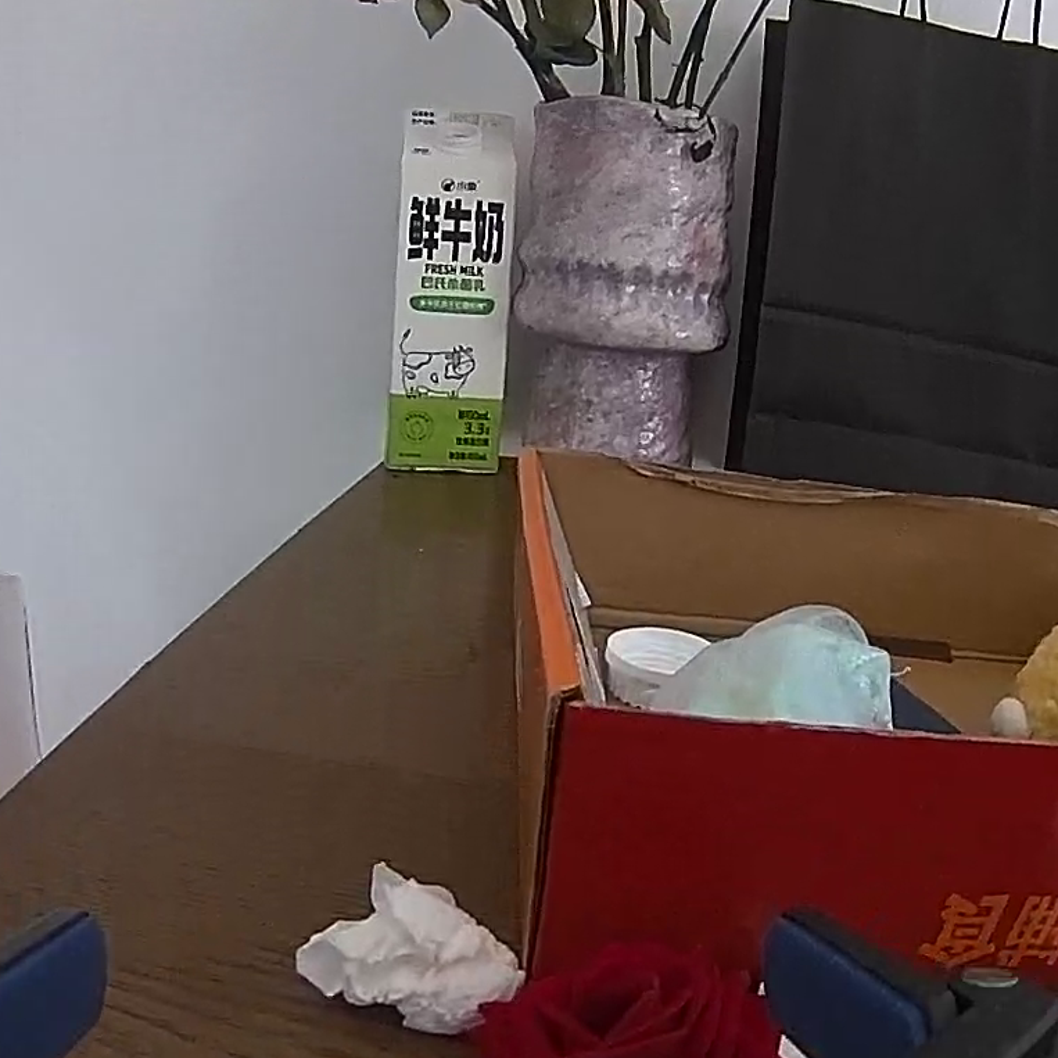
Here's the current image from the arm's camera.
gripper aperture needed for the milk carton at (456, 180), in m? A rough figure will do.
0.07 meters
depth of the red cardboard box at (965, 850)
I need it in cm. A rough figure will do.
19 centimeters
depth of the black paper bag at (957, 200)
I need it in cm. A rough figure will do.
51 centimeters
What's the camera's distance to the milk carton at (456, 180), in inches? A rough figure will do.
23 inches
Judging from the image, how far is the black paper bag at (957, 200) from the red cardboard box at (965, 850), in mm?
489 millimeters
